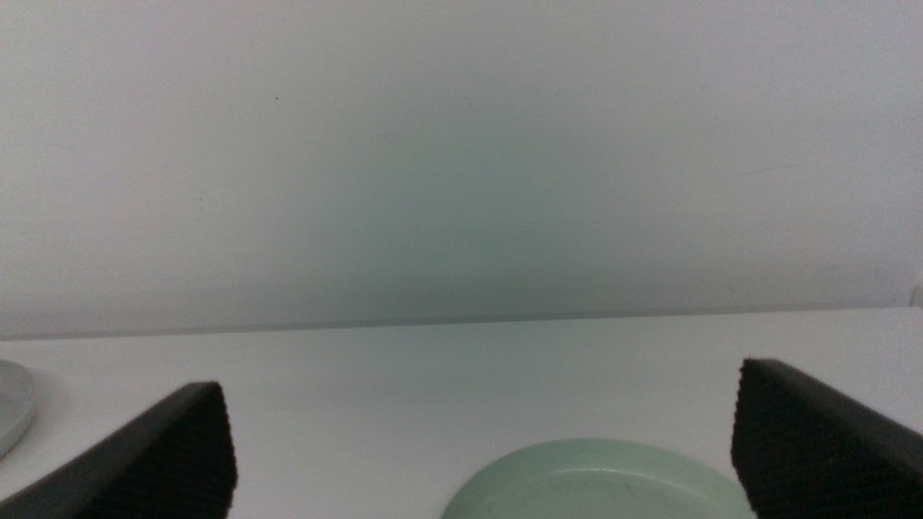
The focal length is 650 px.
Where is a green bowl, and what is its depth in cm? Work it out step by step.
Position in the image: (606, 483)
Endpoints: (469, 478), (729, 478)
Apparent size = 729 − 469 = 260 px
Actual size ≈ 15.8 cm
Distance from the camera = focal length × actual size / apparent size = 650 × 15.8 / 260 = 39.5 cm
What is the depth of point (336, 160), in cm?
62.3
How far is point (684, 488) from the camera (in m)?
0.403
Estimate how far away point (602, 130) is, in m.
0.620
